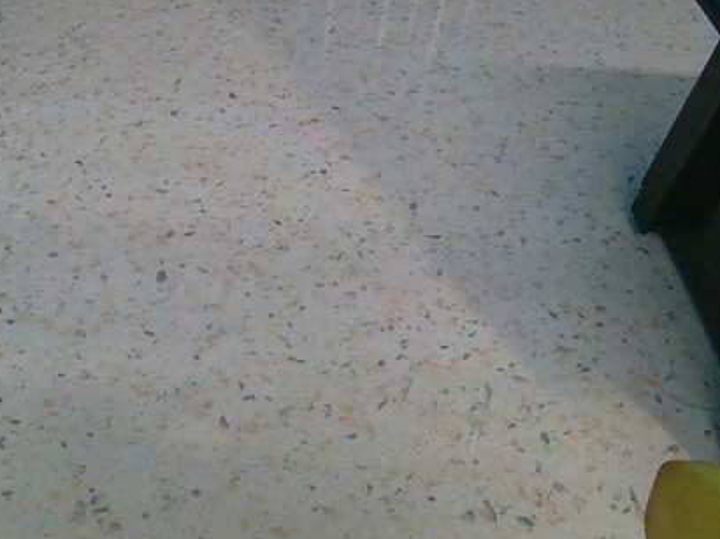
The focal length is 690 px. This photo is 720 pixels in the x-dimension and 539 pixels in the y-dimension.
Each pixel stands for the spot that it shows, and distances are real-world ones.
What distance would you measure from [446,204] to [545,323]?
0.060 meters

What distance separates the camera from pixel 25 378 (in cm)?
18.9

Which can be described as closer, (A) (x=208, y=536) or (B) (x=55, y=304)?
(A) (x=208, y=536)

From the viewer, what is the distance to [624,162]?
0.947ft

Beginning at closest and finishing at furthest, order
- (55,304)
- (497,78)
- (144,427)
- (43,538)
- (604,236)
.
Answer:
(43,538)
(144,427)
(55,304)
(604,236)
(497,78)

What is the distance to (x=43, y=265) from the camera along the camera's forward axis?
0.217 m

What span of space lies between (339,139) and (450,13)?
129 mm

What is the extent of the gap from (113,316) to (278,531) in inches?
3.30

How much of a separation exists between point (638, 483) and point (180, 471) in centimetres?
12.3

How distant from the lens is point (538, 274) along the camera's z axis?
241mm

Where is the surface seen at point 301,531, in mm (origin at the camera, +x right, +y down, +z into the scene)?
(-15, 65, 172)

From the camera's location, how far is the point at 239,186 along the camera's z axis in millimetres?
253

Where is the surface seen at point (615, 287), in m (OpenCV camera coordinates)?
(0.086, 0.006, 0.241)

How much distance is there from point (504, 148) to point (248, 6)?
0.157 metres

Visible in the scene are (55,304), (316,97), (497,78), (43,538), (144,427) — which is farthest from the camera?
(497,78)

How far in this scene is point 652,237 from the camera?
259mm

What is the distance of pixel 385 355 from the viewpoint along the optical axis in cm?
21.1

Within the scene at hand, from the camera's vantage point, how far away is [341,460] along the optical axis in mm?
186

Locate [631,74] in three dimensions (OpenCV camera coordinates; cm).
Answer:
(13.0, -9.4, 33.7)

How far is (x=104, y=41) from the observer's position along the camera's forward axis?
0.311m

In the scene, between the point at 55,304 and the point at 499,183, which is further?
the point at 499,183

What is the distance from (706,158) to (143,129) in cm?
20.4

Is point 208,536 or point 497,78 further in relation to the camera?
point 497,78
